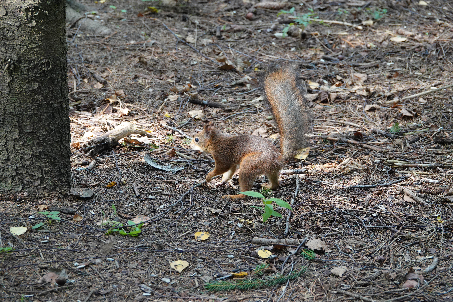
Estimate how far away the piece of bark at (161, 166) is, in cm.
447.9
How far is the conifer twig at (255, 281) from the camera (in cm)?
390.1
